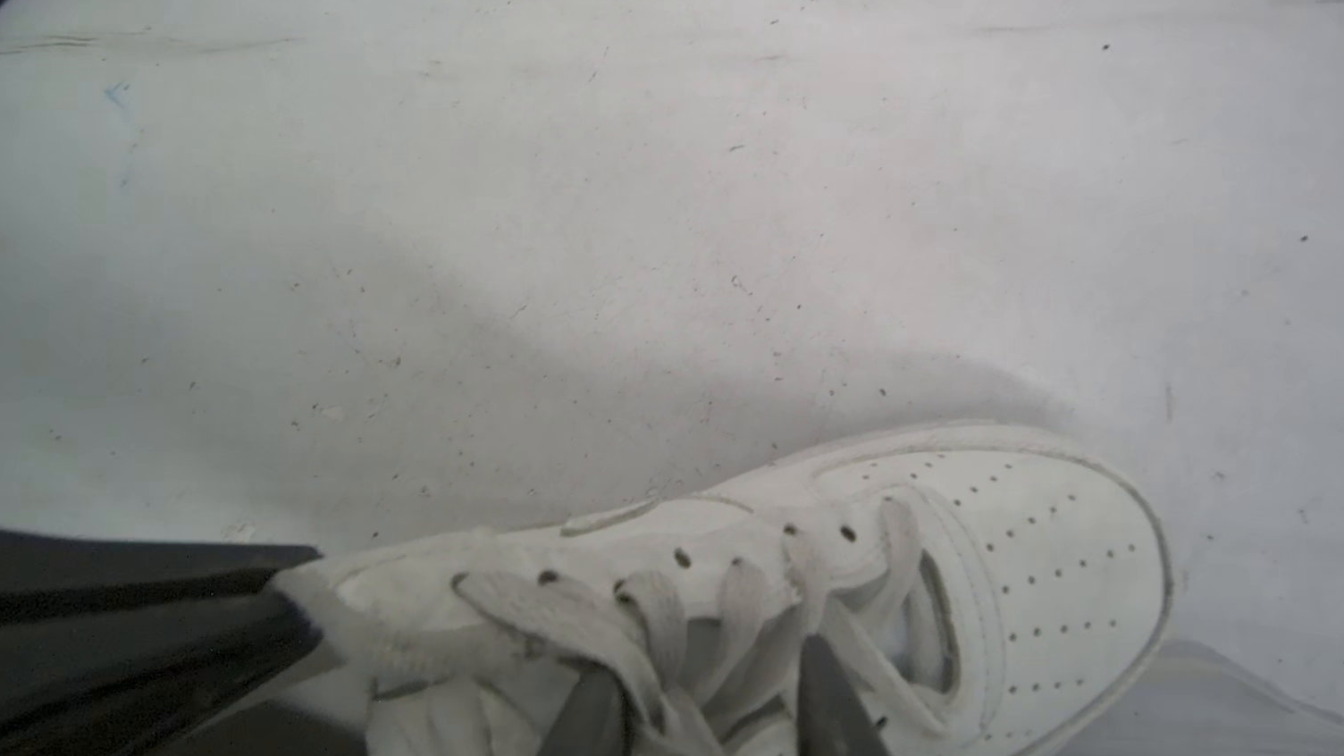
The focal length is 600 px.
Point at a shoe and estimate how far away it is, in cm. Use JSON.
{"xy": [964, 552], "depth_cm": 14.6}
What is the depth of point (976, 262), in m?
0.245
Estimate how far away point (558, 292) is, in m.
0.242
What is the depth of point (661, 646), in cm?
10.5
